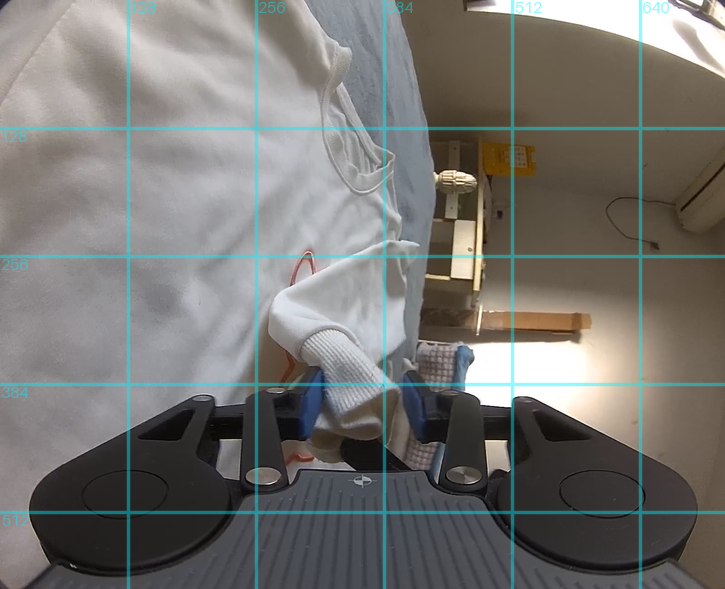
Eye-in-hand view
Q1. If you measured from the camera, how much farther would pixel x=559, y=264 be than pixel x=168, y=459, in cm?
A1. 156.4cm.

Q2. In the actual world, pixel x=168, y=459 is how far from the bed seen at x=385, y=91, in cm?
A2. 46.3cm.

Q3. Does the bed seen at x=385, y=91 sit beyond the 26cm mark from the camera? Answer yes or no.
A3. Yes.

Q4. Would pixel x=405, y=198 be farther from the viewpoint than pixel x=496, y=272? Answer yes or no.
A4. No.

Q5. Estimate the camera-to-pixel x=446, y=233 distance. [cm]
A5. 142.4cm.

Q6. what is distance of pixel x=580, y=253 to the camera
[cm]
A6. 160.8cm.

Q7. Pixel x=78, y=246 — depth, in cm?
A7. 7.9cm.

